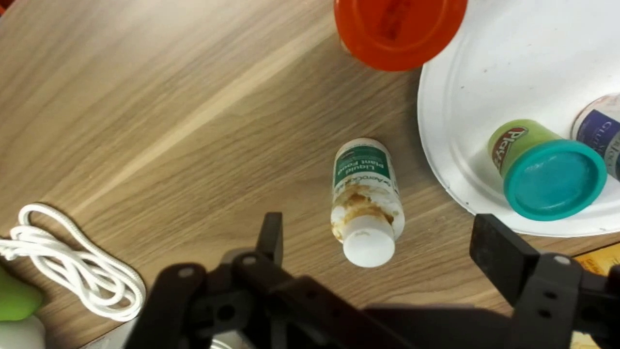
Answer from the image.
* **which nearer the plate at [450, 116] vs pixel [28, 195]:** plate at [450, 116]
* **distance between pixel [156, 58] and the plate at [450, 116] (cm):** 19.9
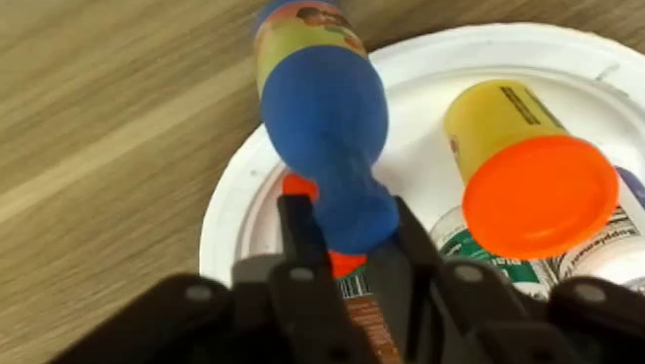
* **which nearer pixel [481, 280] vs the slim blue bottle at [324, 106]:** pixel [481, 280]
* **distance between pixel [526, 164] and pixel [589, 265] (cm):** 5.4
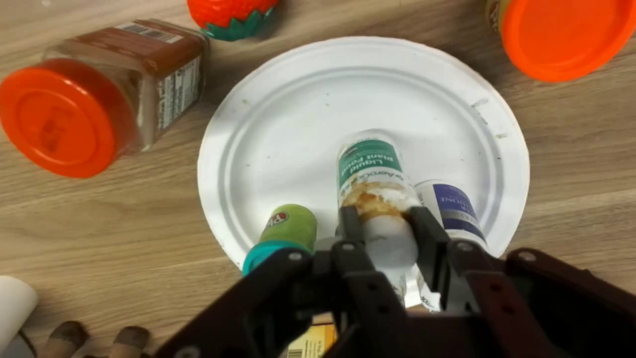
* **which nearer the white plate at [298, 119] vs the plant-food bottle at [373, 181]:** plant-food bottle
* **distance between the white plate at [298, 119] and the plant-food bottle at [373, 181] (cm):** 8.4
